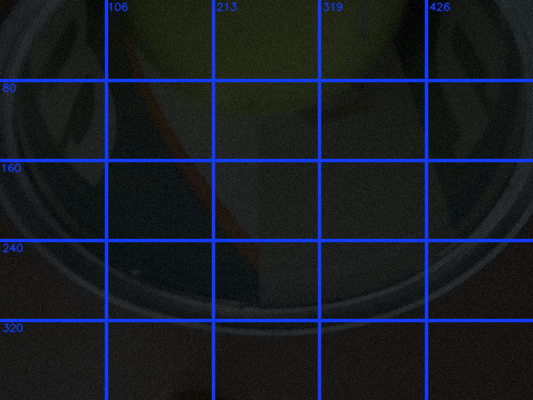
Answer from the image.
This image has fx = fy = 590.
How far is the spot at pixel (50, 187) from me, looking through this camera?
Approximately 4.2 inches.
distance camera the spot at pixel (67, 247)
Approximately 4.3 inches.
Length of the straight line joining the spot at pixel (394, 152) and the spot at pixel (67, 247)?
Approximately 2.9 inches.
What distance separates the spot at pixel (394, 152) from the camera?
Approximately 5.4 inches.
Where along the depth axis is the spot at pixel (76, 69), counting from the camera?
Approximately 4.7 inches.
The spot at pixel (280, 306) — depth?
Approximately 5.0 inches.
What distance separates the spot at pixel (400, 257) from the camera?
Approximately 4.9 inches.
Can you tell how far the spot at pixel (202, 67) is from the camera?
Approximately 5.3 inches.
